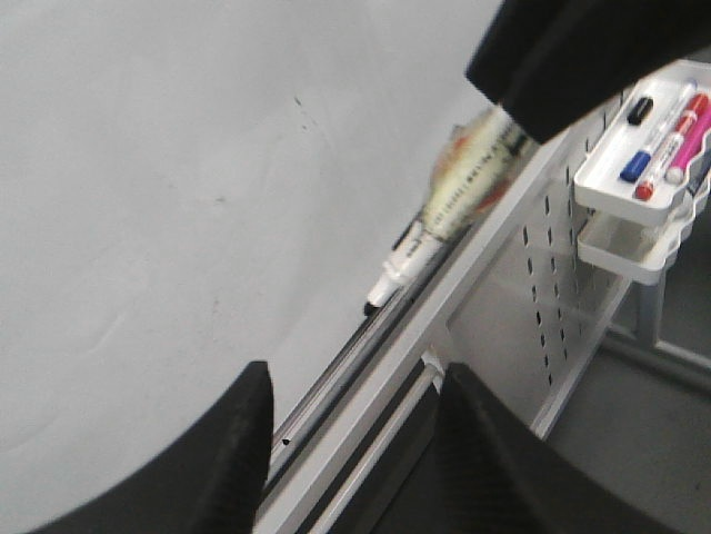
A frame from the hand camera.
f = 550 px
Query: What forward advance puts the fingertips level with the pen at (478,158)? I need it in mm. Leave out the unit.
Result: 81
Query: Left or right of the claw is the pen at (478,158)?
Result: right
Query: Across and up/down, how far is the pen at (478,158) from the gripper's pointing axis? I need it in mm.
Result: right 42 / up 35
